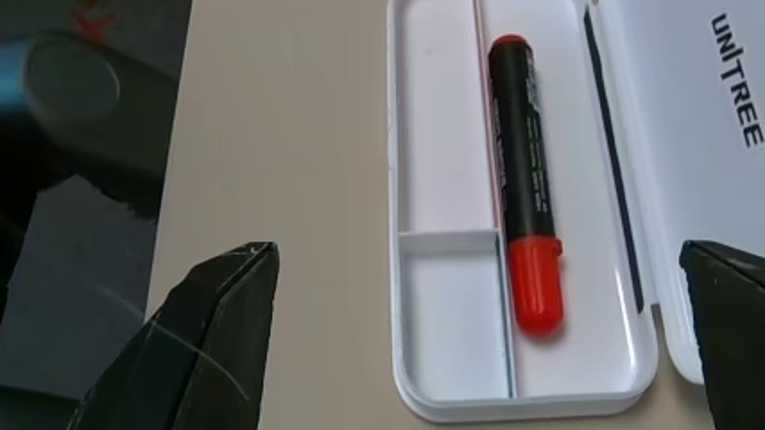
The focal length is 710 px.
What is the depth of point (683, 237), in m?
0.24
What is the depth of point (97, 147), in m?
0.46
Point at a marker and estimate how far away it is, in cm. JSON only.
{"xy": [525, 190], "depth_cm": 25.5}
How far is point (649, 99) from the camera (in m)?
0.27
